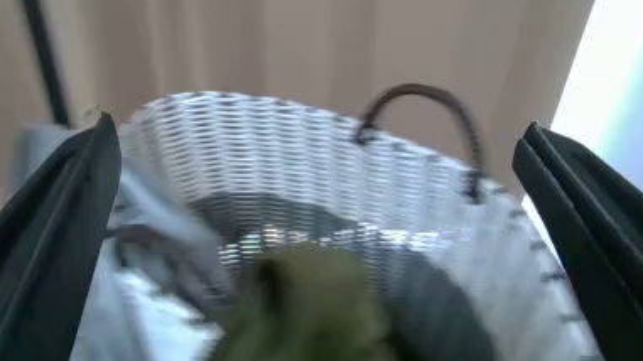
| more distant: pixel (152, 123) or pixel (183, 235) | pixel (152, 123) |
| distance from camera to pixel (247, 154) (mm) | 638 |
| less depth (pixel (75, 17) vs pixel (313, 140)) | pixel (313, 140) |
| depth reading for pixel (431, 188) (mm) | 564 |
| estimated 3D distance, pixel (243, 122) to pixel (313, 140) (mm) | 85 |
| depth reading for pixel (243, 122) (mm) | 626 |
